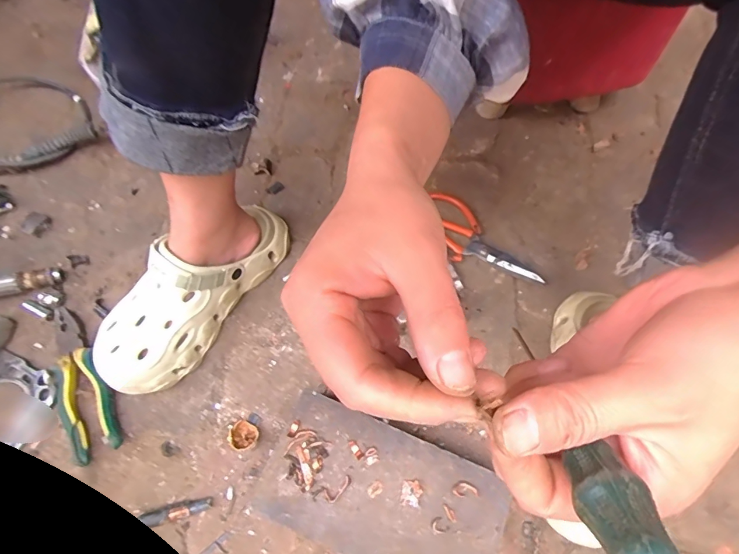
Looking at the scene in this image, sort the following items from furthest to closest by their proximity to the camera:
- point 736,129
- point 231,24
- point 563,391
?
point 231,24 → point 736,129 → point 563,391

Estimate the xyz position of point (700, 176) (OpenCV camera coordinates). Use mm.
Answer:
(210, -63, 260)

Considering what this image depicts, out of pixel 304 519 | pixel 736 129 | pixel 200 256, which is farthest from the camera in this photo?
pixel 200 256

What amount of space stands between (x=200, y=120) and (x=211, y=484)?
0.357m

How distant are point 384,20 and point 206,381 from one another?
0.403 metres

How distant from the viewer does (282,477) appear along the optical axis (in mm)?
390

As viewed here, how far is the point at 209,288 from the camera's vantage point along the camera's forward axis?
45.6 centimetres

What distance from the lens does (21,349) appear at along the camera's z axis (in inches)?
19.38

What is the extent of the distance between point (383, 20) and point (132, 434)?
466 mm

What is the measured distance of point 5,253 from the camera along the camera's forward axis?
1.748 feet

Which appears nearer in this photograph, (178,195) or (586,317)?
(178,195)

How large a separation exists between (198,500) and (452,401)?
398 mm

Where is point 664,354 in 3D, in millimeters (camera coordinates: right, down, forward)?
(100, 26, 139)

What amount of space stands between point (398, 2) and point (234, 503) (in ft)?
1.521

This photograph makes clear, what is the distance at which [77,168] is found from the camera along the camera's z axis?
1.945 feet

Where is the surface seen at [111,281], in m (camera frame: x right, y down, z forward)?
(-0.320, 0.006, 0.530)

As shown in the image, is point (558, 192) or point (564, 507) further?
point (558, 192)

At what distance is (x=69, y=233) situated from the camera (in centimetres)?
55.4

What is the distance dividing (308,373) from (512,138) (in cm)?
46.7

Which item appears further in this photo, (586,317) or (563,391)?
(586,317)

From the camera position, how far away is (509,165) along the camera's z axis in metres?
0.618

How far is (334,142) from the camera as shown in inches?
24.92

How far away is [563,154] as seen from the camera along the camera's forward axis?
62.6 cm
